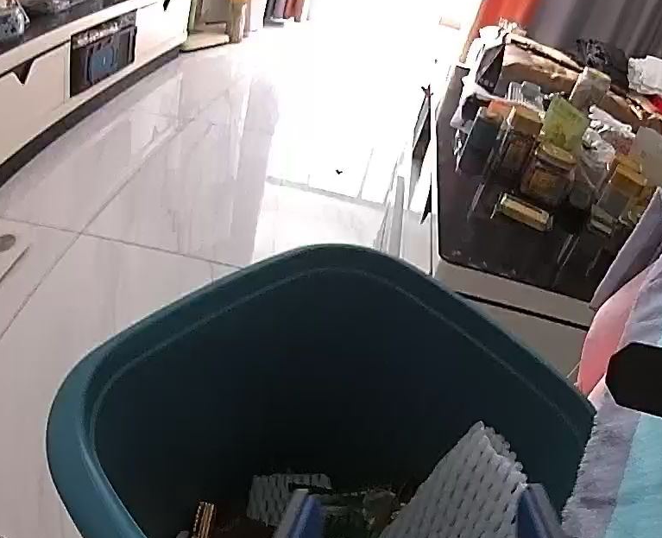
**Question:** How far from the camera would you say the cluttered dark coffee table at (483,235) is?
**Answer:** About 86.9 centimeters.

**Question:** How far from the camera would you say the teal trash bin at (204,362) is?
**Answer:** About 23.9 centimeters.

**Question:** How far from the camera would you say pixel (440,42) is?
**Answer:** About 350.0 centimeters.

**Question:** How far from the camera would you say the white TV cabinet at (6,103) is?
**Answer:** About 135.5 centimeters.

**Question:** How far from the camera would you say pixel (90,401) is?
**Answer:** About 18.1 centimeters.

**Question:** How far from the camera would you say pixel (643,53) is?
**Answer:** About 301.9 centimeters.

